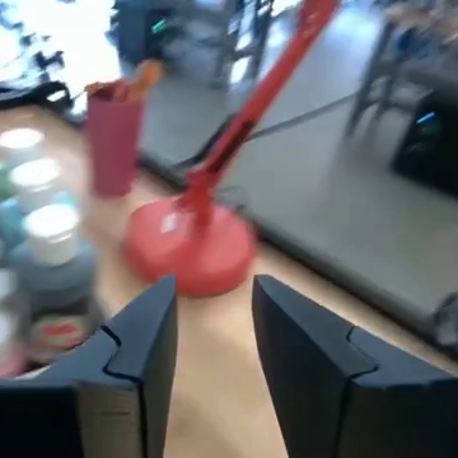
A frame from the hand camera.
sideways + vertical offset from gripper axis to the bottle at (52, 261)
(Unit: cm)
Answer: 8 cm left / 4 cm down
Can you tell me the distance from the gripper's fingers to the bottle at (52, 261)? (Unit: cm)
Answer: 15 cm
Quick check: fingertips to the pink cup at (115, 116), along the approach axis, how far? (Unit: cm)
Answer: 39 cm
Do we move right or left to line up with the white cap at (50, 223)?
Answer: Left
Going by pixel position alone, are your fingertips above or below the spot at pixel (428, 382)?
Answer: Above
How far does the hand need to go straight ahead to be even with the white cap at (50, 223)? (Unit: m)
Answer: 0.11 m
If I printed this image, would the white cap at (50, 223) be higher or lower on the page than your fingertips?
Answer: Higher
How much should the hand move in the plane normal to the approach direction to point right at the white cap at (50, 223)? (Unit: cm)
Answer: 8 cm left / 2 cm down
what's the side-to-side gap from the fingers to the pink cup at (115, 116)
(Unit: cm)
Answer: 9 cm left
